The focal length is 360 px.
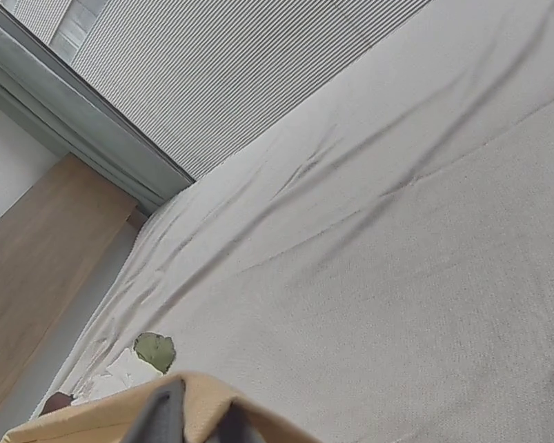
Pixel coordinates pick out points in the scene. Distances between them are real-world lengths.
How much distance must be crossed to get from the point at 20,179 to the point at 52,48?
23.31 inches

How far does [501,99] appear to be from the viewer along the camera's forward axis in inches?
17.20

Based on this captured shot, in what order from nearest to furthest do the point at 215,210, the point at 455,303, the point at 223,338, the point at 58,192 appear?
the point at 455,303 → the point at 223,338 → the point at 215,210 → the point at 58,192

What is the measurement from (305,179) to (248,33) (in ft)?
2.342

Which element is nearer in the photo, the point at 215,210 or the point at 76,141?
the point at 215,210

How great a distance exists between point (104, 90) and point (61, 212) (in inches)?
21.85

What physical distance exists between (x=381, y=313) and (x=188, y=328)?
380 millimetres

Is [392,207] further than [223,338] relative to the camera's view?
No

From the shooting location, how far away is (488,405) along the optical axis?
0.786 ft

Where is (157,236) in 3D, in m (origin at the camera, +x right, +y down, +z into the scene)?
(-0.416, 0.055, 1.212)

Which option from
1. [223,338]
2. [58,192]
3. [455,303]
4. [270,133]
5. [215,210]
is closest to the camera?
[455,303]

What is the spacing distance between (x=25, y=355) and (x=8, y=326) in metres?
0.105

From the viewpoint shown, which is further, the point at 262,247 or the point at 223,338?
the point at 262,247

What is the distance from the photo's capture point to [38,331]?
0.965 meters

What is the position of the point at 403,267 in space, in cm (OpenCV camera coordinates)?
(14.0, 5.0, 39.5)

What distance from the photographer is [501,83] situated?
1.491 ft

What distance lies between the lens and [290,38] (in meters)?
1.129

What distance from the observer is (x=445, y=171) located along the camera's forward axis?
17.39 inches

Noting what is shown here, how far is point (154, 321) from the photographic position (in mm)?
741

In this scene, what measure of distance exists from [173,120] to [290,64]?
529 millimetres

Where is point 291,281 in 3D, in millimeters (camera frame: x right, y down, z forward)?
(22, 85, 520)

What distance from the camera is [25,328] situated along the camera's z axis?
93.6 centimetres

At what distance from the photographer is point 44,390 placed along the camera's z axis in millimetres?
929
